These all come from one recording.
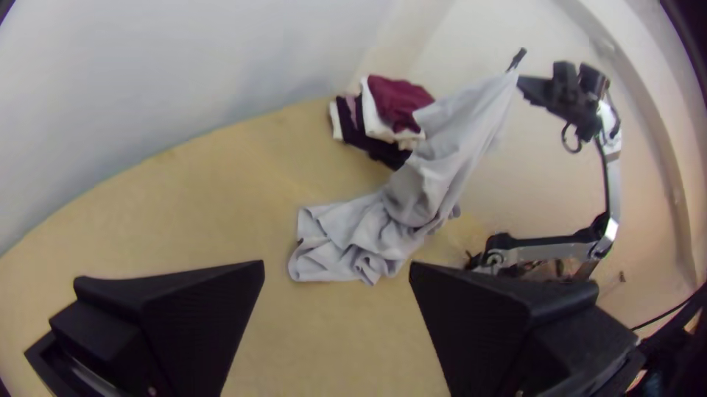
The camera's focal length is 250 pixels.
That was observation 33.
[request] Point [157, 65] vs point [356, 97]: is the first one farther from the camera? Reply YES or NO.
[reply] NO
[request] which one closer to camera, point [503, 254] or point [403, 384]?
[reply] The nearer one is point [403, 384].
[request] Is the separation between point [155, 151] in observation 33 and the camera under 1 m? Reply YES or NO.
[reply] YES
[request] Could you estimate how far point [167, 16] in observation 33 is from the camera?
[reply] Roughly 0.261 m from the viewpoint.
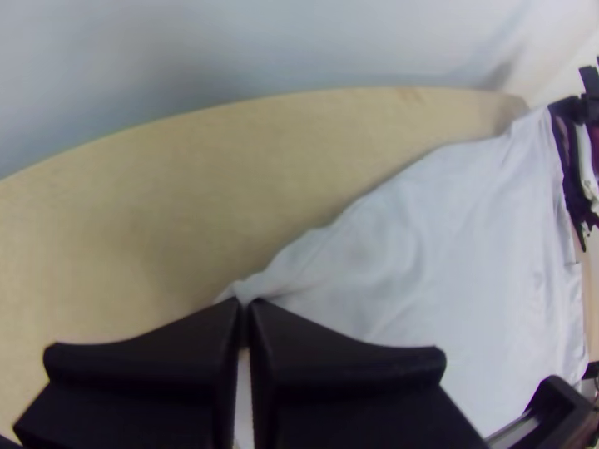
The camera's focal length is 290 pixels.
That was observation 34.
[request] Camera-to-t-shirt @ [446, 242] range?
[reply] 0.202 m.
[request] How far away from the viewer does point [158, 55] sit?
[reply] Roughly 0.155 m from the viewpoint.
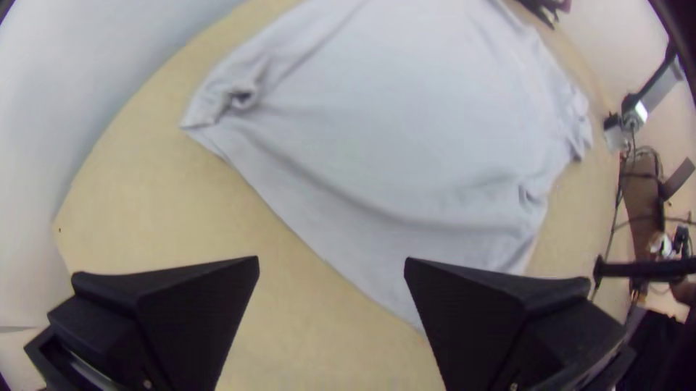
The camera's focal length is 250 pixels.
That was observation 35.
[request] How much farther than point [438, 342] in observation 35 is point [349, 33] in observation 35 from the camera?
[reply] 0.195 m behind.
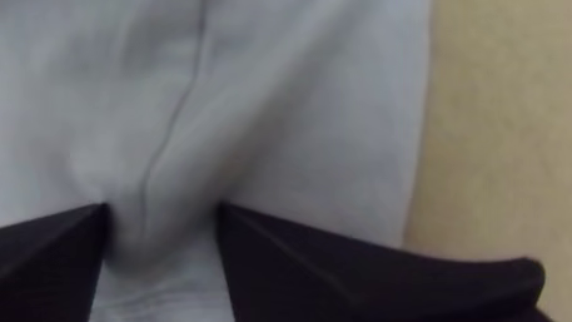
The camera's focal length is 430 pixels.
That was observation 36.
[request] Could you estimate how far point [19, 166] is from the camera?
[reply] I'd estimate 0.107 m.
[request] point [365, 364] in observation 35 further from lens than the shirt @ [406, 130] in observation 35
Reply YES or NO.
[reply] NO
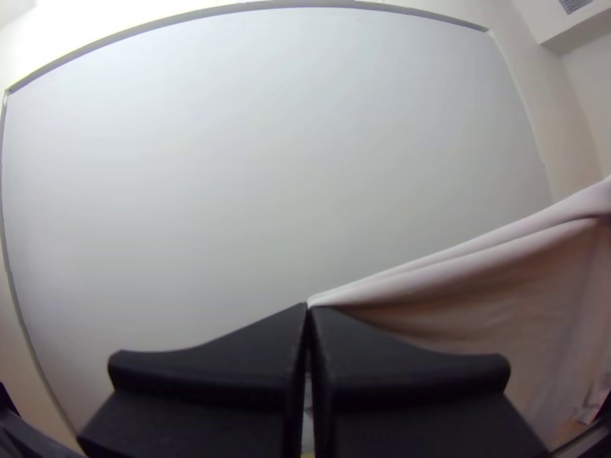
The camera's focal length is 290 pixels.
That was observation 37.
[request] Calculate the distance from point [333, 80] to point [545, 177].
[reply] My estimate is 0.944 m.
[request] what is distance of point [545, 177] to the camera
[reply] I'd say 0.892 m.
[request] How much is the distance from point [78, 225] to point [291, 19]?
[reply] 0.800 m
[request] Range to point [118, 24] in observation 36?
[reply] Around 0.105 m.
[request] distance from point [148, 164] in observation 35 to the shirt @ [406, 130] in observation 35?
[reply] My estimate is 0.292 m.
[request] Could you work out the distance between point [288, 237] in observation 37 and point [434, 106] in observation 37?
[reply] Somewhere around 0.596 m.
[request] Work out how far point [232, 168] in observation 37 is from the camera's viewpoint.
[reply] It's roughly 0.639 m from the lens.
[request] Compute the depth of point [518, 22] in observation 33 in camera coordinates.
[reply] Roughly 0.688 m.
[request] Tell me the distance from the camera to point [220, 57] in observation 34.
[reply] Close to 0.188 m.
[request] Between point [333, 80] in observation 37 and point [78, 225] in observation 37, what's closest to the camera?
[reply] It's point [78, 225] in observation 37.
